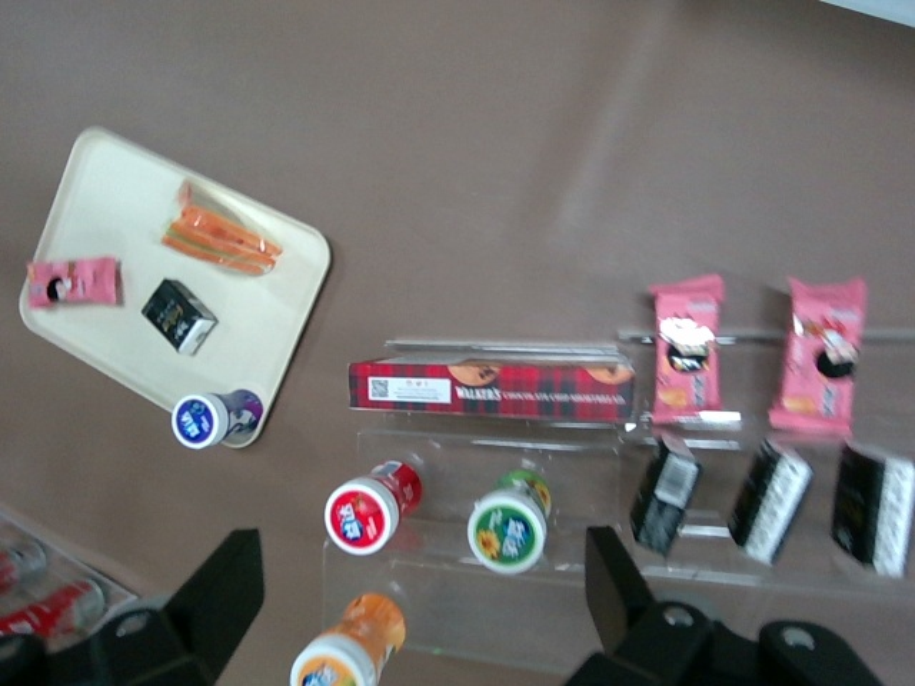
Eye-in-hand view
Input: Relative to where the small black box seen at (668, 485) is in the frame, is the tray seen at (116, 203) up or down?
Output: up
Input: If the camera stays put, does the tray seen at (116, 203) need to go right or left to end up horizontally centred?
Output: right
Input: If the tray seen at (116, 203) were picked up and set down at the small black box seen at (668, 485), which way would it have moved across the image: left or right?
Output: right
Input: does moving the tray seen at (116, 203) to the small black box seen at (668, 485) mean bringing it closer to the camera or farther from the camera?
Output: closer
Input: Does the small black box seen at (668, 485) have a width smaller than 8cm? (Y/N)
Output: Y
